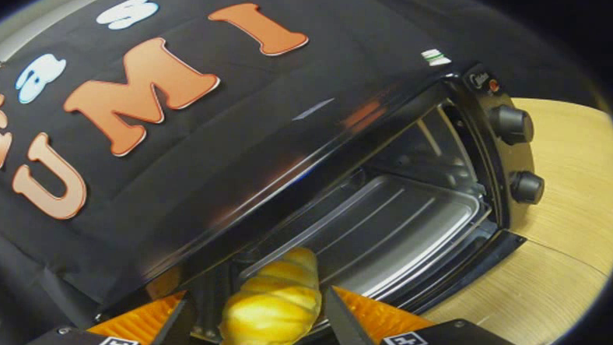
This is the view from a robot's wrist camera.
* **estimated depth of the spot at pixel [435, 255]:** 7.6 inches
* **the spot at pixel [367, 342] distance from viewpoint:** 3.0 inches
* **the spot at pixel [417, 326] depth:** 3.4 inches
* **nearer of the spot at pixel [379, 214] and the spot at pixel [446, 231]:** the spot at pixel [446, 231]
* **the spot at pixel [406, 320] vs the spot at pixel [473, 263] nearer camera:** the spot at pixel [406, 320]
